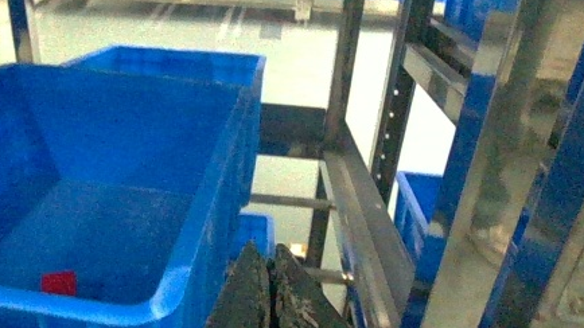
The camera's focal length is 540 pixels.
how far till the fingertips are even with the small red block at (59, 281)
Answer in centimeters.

~29.4 cm

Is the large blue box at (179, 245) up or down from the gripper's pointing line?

down

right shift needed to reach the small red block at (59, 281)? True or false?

false

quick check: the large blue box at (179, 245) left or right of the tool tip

left

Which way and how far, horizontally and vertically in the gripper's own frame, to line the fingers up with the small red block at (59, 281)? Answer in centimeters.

15.7 cm left, 30.2 cm down

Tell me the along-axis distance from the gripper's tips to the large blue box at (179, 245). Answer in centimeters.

~17.7 cm

